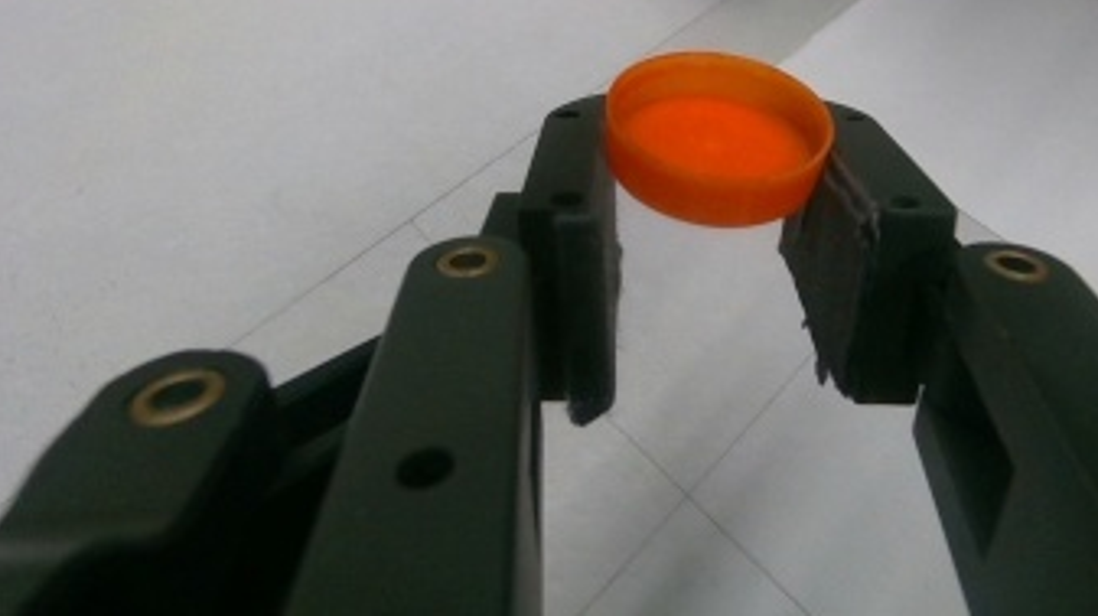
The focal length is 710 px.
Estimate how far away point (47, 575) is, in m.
0.045
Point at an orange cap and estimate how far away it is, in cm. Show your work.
Pixel: (705, 118)
Edges: (607, 138), (832, 138)
Apparent size = 832 - 607 = 225 px
Real size ≈ 3.3 cm
Distance = focal length * real size / apparent size = 710 * 3.3 / 225 = 10.4 cm
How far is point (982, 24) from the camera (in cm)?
22.1
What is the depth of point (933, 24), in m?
0.220
